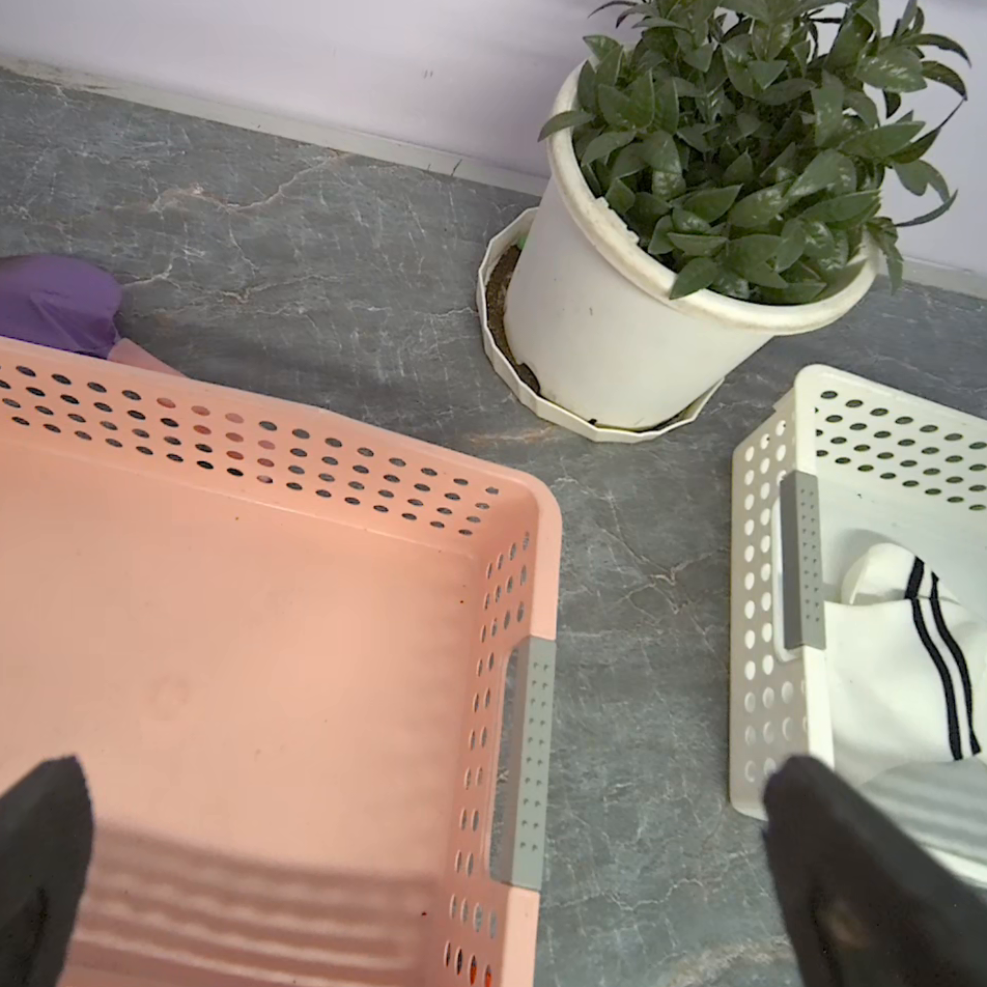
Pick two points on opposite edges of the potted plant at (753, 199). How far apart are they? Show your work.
Actual size ≈ 16.6 cm
Edges: (551, 116), (900, 260)
Size in pixels = √((900 - 551)² + (260 - 116)²) = 378 px
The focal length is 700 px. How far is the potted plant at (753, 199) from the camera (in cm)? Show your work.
Depth = focal length × actual size / size in pixels = 700 × 16.6 / 378 = 30.7 cm
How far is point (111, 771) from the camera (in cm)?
29.9
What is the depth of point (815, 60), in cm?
30.4
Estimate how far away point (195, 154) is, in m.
0.463
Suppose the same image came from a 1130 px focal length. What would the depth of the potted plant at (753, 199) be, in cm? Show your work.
Depth = focal length × actual size / size in pixels = 1130 × 16.6 / 378 = 49.6 cm
